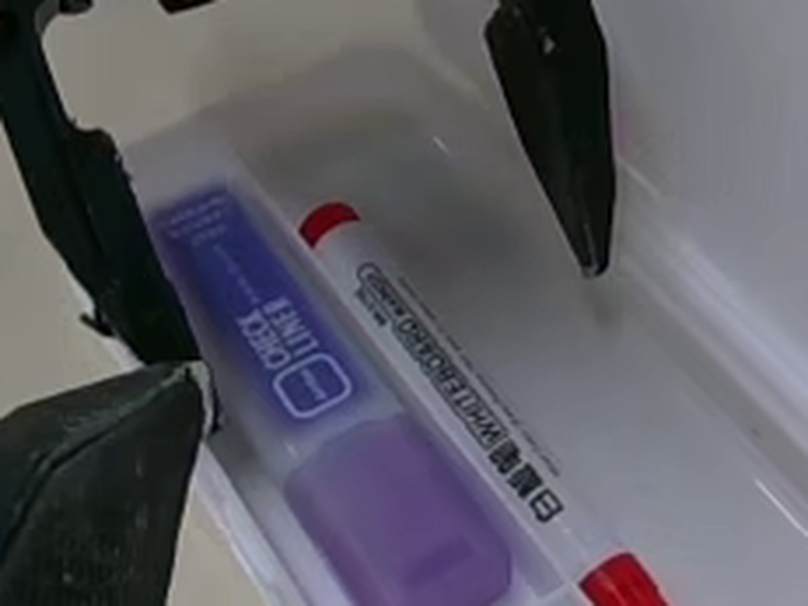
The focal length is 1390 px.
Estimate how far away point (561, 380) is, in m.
0.268
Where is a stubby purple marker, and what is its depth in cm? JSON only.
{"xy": [383, 502], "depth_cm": 22.2}
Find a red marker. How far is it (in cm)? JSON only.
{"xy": [438, 373], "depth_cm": 24.9}
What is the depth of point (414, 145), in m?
0.308
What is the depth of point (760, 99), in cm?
25.6
